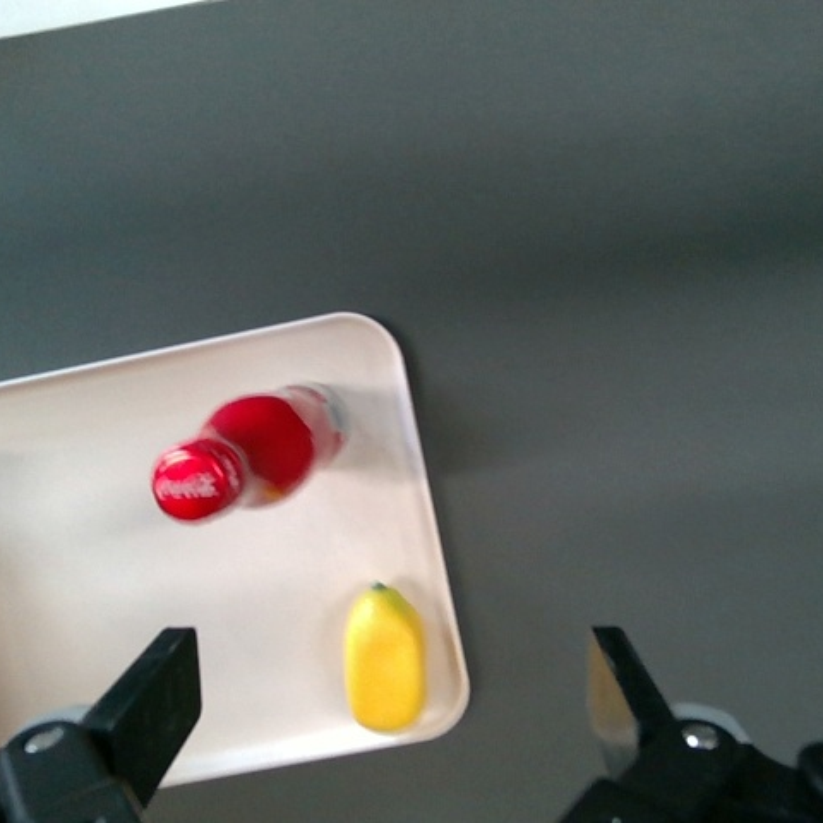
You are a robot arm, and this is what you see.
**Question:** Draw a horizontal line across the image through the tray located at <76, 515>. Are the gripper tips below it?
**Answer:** yes

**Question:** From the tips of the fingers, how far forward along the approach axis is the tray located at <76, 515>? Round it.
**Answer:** 24 centimetres

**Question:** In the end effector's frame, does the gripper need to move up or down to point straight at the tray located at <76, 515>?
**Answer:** down

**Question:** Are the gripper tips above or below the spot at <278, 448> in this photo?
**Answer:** below

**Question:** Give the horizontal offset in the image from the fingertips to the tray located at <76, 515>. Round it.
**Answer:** left: 21 centimetres

